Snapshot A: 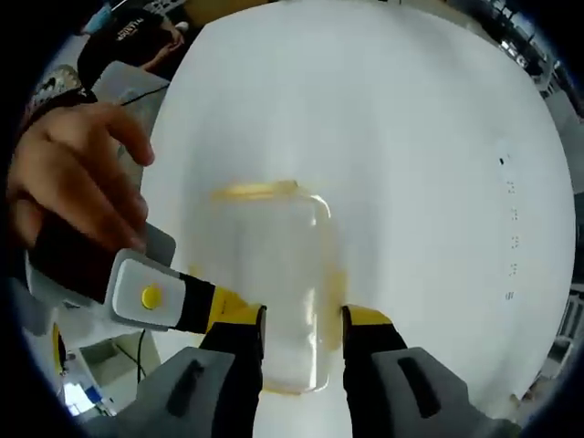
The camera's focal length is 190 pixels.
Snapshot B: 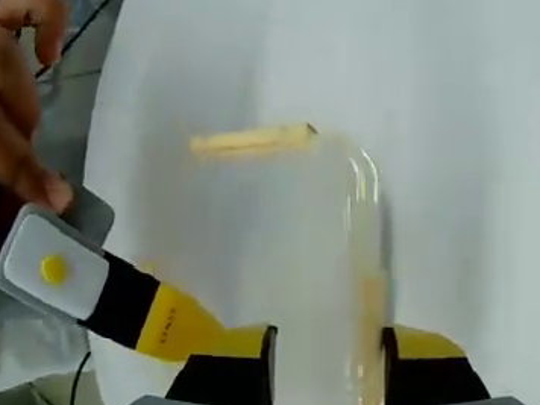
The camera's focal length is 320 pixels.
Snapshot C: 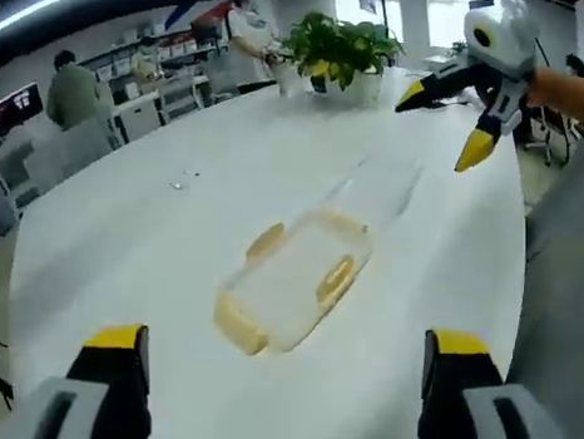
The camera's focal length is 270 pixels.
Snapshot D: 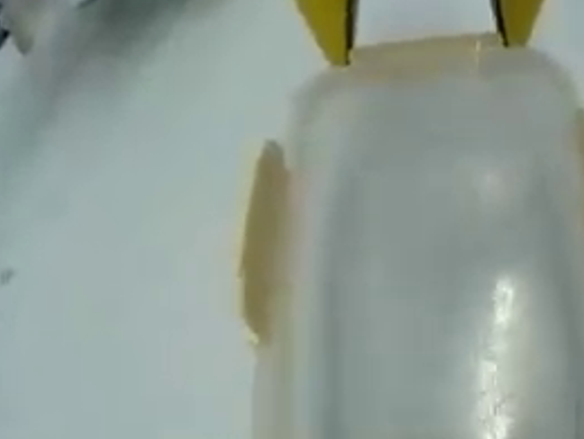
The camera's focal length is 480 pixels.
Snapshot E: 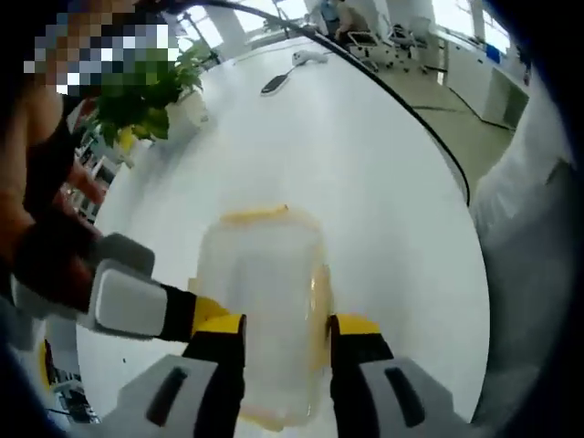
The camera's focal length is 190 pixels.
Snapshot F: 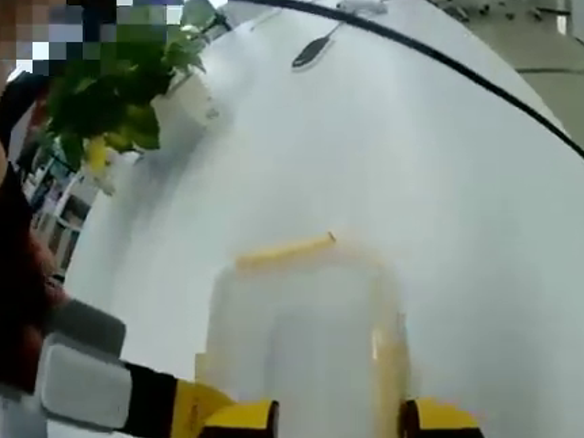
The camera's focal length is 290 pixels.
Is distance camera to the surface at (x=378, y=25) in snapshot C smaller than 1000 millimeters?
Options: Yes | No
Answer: Yes
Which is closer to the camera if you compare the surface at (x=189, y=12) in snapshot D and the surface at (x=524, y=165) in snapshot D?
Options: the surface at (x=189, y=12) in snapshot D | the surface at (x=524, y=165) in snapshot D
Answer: the surface at (x=524, y=165) in snapshot D
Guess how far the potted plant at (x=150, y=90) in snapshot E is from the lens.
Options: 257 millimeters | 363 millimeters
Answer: 257 millimeters
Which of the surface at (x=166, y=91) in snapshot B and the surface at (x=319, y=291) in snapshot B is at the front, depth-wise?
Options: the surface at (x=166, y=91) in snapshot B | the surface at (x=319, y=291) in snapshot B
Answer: the surface at (x=319, y=291) in snapshot B
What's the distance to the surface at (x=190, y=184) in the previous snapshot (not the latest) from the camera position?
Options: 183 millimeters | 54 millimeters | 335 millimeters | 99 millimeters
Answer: 335 millimeters
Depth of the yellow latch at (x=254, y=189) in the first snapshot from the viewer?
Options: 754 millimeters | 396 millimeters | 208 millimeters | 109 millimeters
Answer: 208 millimeters
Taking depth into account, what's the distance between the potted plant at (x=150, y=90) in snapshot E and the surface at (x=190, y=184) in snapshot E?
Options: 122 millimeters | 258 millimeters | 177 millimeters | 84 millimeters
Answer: 258 millimeters
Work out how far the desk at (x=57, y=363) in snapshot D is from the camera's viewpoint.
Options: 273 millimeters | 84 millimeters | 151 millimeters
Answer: 273 millimeters
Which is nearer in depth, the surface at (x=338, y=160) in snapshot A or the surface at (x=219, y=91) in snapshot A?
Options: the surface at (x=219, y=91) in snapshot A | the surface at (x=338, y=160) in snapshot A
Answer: the surface at (x=338, y=160) in snapshot A
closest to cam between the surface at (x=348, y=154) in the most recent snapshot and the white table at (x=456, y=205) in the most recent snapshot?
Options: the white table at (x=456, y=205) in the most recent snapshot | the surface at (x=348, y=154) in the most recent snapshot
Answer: the white table at (x=456, y=205) in the most recent snapshot
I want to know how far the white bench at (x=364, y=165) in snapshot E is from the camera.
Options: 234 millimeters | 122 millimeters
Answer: 234 millimeters
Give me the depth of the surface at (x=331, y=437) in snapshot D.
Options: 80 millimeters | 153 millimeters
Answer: 153 millimeters
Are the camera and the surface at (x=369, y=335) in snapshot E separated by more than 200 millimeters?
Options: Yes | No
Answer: No
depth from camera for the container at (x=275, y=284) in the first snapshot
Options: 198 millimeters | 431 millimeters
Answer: 198 millimeters
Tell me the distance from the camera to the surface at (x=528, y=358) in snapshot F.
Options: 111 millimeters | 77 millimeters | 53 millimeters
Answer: 111 millimeters
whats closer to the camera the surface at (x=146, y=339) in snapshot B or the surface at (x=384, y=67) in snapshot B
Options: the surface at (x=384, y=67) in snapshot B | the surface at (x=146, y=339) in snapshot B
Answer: the surface at (x=146, y=339) in snapshot B
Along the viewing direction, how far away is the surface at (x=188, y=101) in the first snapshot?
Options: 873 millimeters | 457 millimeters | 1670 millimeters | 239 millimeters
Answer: 239 millimeters
